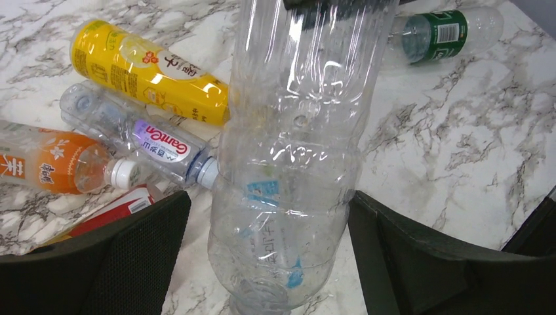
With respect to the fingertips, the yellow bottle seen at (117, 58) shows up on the left side of the frame.
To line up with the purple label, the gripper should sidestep left.
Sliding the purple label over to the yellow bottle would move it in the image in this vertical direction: up.
